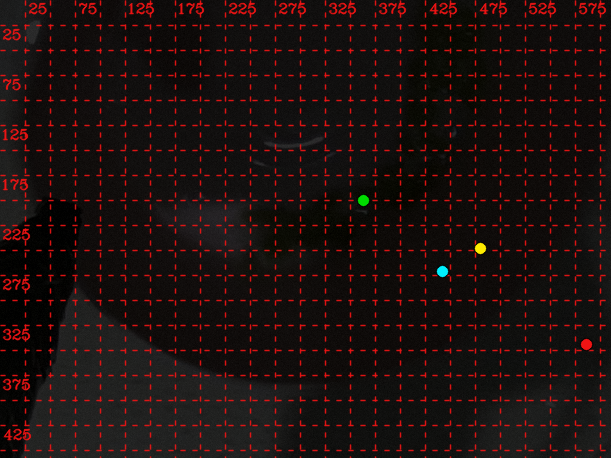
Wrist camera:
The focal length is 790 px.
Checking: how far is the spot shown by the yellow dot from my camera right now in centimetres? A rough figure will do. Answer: 20
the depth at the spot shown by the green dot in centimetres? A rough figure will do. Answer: 21
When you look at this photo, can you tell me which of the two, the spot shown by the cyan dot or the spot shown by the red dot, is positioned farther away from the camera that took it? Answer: spot shown by the red dot
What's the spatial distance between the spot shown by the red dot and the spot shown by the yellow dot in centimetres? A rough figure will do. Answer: 7
